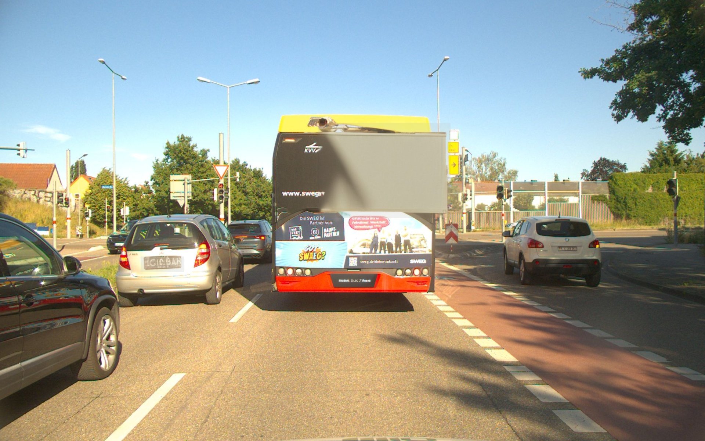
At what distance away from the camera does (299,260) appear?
907 centimetres

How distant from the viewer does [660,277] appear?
14.2m

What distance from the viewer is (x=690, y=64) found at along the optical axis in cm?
1245

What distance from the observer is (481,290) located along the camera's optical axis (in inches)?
501

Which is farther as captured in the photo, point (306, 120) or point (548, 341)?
point (306, 120)

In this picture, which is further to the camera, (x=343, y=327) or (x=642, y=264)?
(x=642, y=264)

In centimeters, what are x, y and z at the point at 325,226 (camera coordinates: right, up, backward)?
(-50, -13, -901)

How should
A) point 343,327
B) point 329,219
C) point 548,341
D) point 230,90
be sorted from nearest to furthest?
point 548,341 < point 343,327 < point 329,219 < point 230,90

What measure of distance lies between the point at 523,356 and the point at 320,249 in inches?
139

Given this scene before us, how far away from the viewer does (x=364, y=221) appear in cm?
914

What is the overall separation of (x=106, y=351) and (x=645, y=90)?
13555 millimetres

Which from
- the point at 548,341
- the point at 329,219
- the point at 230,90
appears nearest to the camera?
the point at 548,341

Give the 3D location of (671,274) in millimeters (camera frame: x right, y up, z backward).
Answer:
(7905, -1380, -14953)

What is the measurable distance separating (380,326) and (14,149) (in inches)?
1325

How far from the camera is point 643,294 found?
40.8 feet

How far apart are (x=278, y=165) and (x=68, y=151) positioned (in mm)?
40203

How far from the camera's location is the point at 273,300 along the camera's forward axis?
1104 centimetres

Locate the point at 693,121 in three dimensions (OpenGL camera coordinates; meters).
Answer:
(8.81, 2.38, -15.56)

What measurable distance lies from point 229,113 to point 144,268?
23.8 meters

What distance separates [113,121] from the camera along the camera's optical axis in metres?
44.1

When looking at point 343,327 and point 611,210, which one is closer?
point 343,327

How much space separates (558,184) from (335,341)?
204 ft

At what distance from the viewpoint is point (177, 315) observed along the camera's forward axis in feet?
31.2
